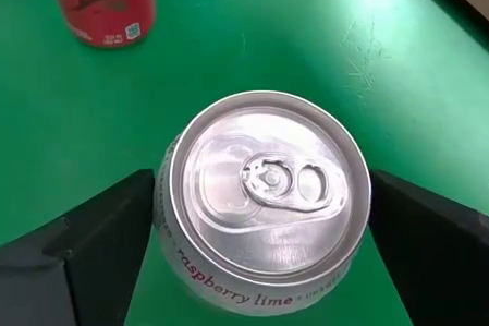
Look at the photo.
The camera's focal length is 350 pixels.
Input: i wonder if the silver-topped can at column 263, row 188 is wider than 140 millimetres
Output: No
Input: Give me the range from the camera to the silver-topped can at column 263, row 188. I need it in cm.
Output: About 9.7 centimetres.
